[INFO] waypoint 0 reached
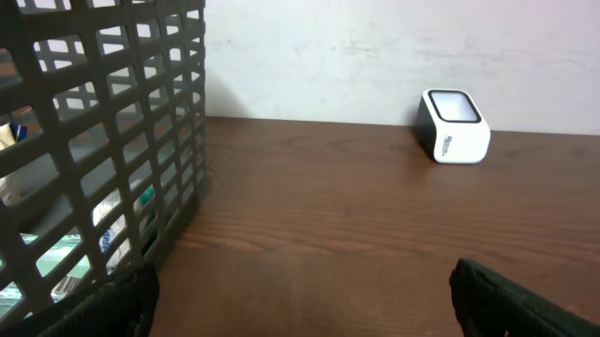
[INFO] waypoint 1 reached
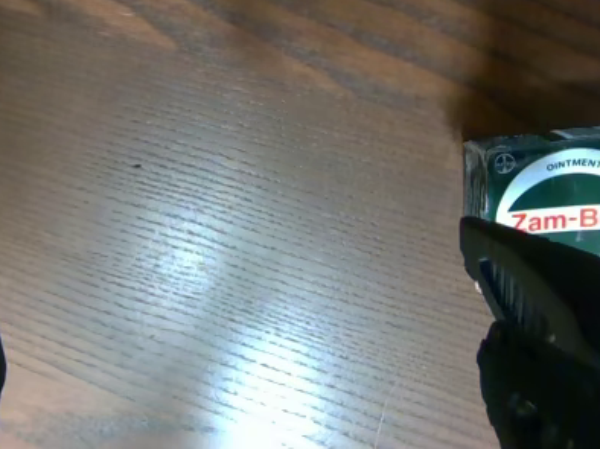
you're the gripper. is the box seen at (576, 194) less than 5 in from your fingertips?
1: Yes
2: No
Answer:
2: No
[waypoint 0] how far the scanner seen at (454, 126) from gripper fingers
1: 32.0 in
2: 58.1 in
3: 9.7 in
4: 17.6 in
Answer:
4: 17.6 in
